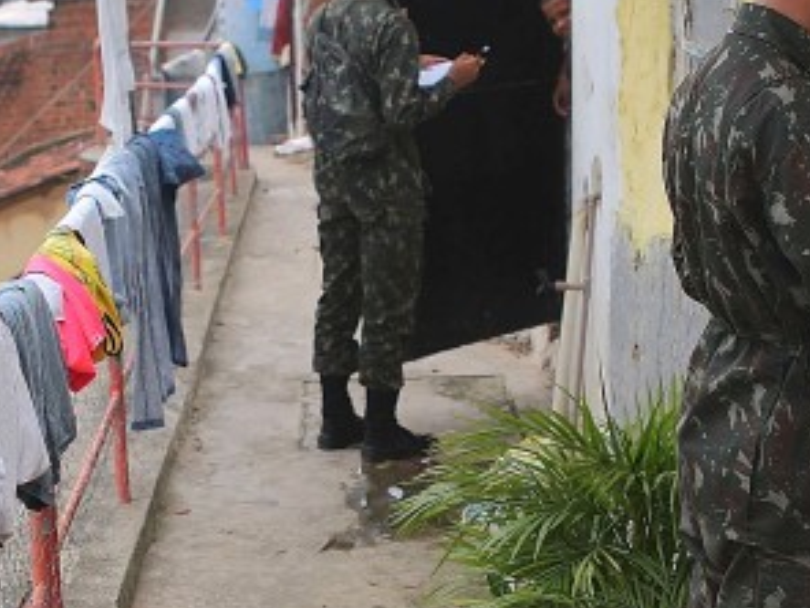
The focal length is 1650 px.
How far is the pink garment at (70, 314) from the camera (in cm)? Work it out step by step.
Opposite edges: (36, 254), (87, 387)
Physical size ≈ 31.8 cm
Apparent size = sqrt((87 - 36)^2 + (387 - 254)^2) = 142 px
Depth = focal length * physical size / apparent size = 1650 * 31.8 / 142 = 369.5 cm
